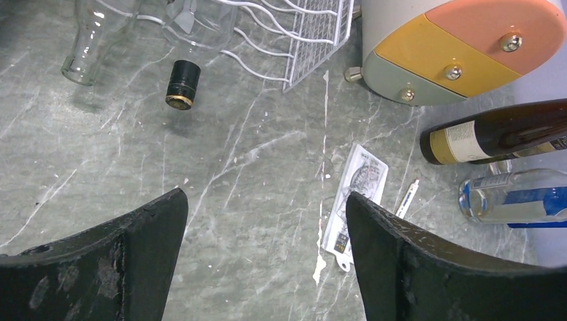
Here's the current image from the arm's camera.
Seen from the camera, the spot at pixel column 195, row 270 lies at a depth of 34.2 cm.
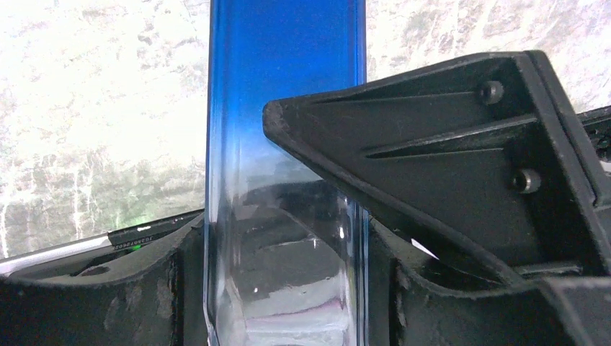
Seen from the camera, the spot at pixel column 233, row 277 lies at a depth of 11.4 cm.
